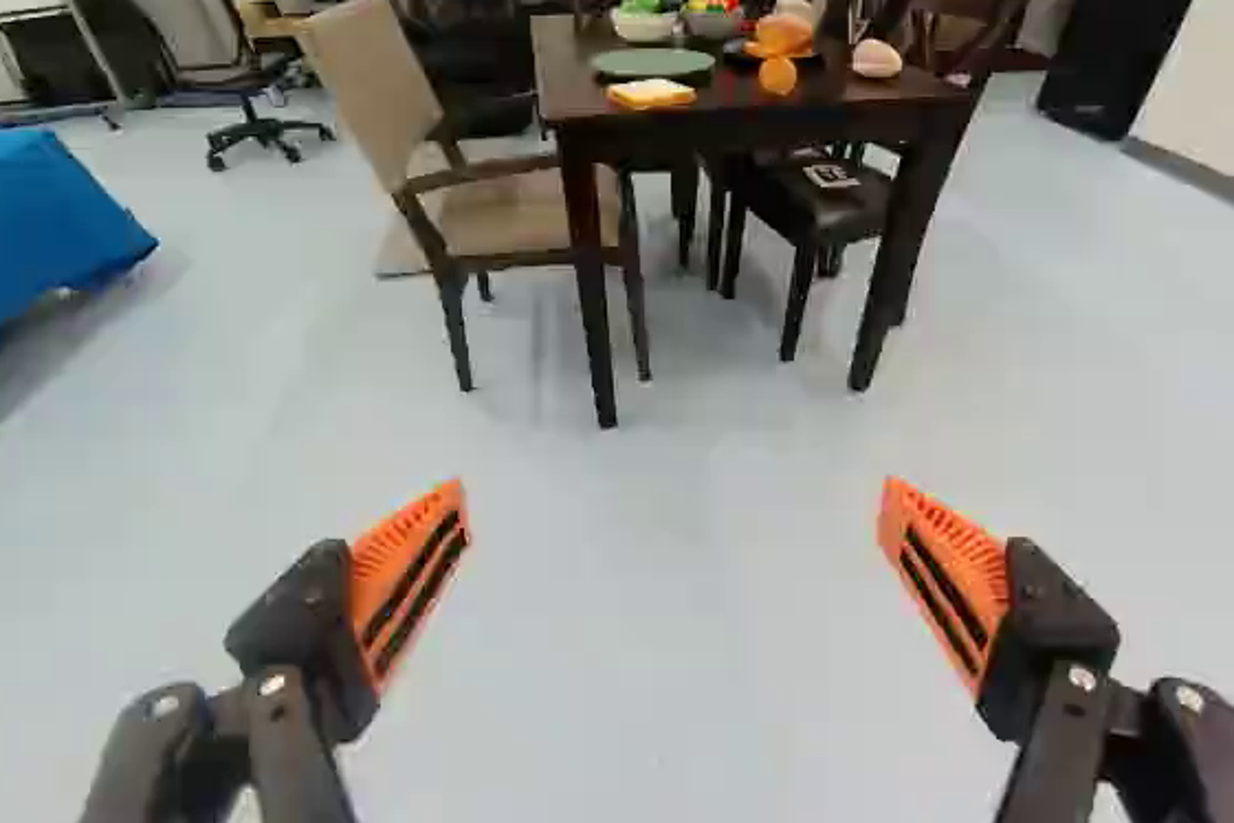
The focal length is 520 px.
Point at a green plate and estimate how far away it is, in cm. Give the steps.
Location: (641, 62)
Edge pixels: (590, 63), (713, 63)
Span in the image = 713 - 590 = 123 px
Real span ~ 25.1 cm
Distance from the camera = focal length * real span / span in the image = 520 * 25.1 / 123 = 106.1 cm
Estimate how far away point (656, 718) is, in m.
0.85
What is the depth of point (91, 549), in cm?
104.5
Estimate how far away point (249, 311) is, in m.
1.68
